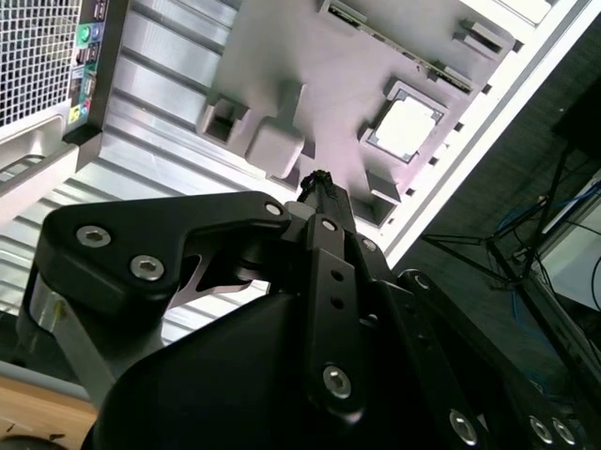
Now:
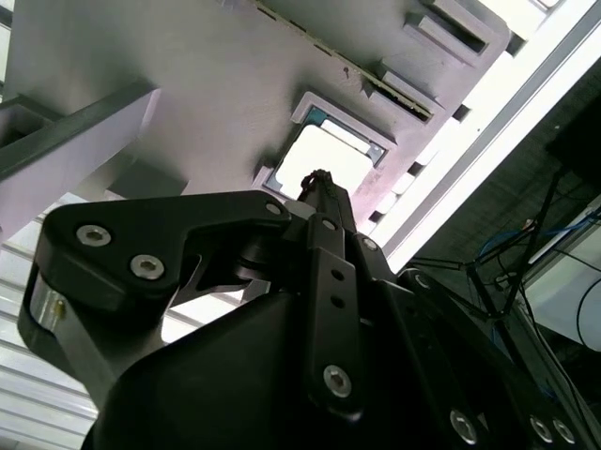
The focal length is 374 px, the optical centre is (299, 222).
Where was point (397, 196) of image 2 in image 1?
[447, 145]
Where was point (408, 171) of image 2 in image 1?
[454, 128]
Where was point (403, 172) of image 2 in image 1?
[451, 128]
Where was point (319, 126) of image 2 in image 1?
[403, 101]
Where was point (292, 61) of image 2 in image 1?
[387, 63]
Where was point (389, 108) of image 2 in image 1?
[446, 87]
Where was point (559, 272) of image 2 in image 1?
[571, 242]
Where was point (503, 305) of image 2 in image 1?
[522, 271]
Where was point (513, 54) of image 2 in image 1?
[516, 52]
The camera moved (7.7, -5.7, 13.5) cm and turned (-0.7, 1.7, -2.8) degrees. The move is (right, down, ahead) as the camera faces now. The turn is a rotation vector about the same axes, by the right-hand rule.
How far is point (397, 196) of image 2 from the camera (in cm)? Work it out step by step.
Same point in image 1: (447, 145)
Lens distortion: small
Corrected for the turn = (447, 145) rotated by (0.7, -1.7, 2.8) degrees = (438, 148)
Parallax in y = 148 − 196 = -48 px
Pixels from centre = 148 − 222 = -74 px
Depth = (focal length × move down − pixels from centre × move ahead) / parallax = (374 × (-5.7) − (-74) × 13.5) / (-48) = (-2131.8 − (-999)) / (-48) = -1132.8 / (-48) = 23.6 cm
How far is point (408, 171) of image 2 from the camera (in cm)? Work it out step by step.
Same point in image 1: (454, 128)
Lens distortion: small
Corrected for the turn = (454, 128) rotated by (0.7, -1.7, 2.8) degrees = (446, 132)
Parallax in y = 132 − 171 = -39 px
Pixels from centre = 132 − 222 = -90 px
Depth = (focal length × move down − pixels from centre × move ahead) / parallax = (374 × (-5.7) − (-90) × 13.5) / (-39) = (-2131.8 − (-1215)) / (-39) = -916.8 / (-39) = 23.5 cm
